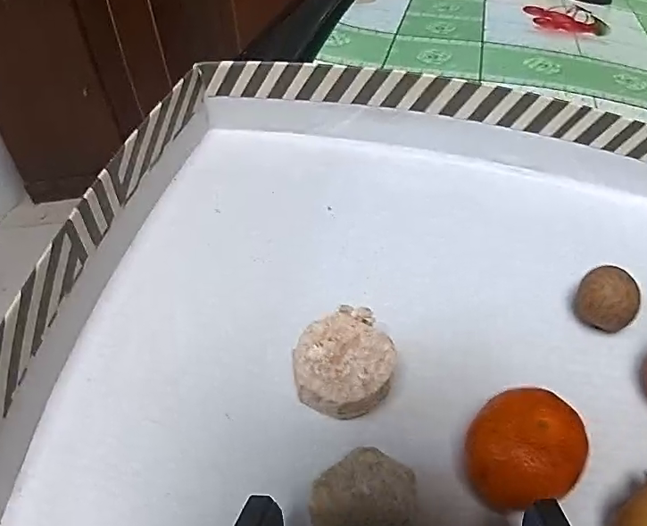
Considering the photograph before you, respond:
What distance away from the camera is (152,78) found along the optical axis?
1379 millimetres

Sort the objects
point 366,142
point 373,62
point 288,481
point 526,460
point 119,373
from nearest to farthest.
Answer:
point 526,460, point 288,481, point 119,373, point 366,142, point 373,62

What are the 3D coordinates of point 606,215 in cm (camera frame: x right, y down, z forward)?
(11.8, -2.5, 21.2)

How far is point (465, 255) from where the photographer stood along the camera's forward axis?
198mm

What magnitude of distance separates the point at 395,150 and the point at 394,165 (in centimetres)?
1.0

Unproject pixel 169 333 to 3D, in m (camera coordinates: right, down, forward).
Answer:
(-0.052, 0.022, 0.180)

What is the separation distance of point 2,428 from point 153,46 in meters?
1.38

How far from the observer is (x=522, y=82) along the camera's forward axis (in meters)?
0.30

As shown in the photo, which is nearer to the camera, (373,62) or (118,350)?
(118,350)

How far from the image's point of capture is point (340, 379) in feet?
0.48

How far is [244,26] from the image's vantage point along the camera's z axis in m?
1.32

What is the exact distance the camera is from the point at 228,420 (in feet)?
0.52

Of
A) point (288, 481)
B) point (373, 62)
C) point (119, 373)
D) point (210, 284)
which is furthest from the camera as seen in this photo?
point (373, 62)

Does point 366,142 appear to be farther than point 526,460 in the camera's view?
Yes

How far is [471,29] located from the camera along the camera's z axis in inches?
14.42

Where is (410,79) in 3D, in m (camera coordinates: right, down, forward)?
(0.034, -0.079, 0.224)

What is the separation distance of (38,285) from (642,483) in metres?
0.19

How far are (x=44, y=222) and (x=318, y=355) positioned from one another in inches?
63.64

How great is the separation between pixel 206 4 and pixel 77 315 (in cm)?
130.5

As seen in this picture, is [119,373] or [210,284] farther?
[210,284]

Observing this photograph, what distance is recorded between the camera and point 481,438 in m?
0.13

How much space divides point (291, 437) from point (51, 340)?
0.09m

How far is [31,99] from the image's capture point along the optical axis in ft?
4.35
